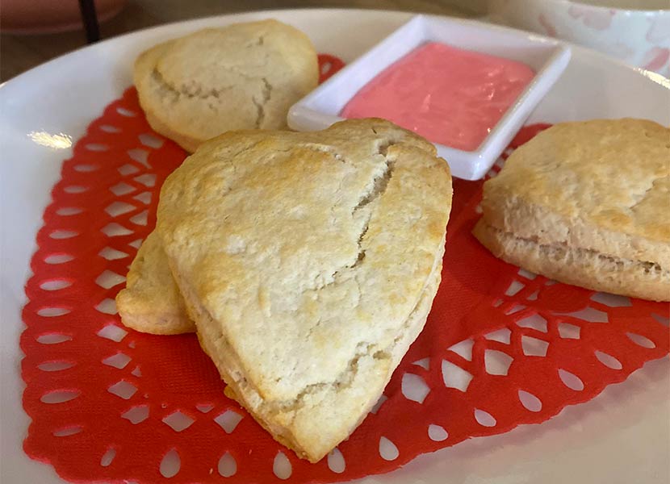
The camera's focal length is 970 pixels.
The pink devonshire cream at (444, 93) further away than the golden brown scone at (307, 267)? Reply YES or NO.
YES.

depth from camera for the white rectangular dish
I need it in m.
0.304

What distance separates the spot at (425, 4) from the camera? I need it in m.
0.391

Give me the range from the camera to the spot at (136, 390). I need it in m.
0.223

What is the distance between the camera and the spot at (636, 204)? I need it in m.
0.238

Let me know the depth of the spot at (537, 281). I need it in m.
0.249

